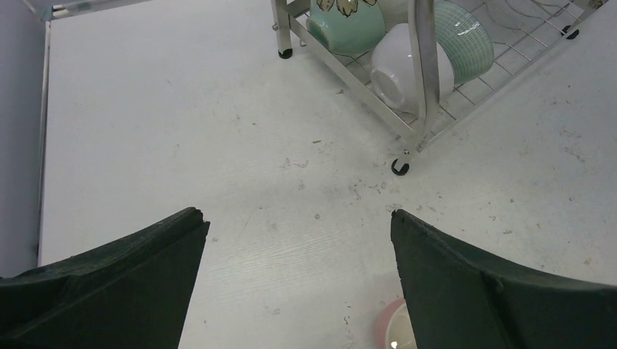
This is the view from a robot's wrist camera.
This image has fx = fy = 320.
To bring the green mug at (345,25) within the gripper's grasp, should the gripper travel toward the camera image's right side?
yes
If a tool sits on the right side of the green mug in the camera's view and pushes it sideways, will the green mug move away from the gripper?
no
